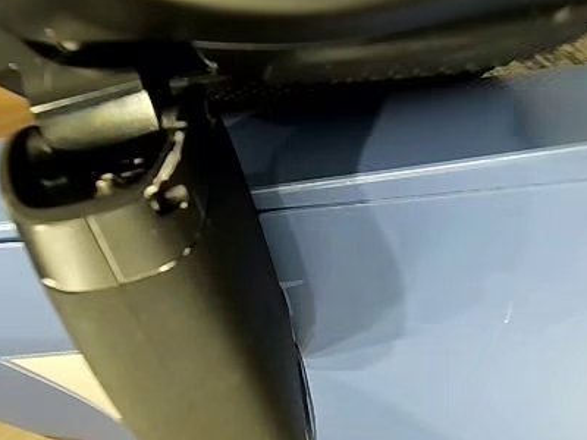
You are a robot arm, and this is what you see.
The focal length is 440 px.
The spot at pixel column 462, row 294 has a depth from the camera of 3.8 in.
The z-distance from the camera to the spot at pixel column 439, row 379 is 4.5 in.
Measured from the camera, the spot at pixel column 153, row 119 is 2.4 in away.
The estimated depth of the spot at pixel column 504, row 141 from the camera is 3.3 in.
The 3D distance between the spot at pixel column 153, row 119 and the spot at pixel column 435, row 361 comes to 3.5 in.
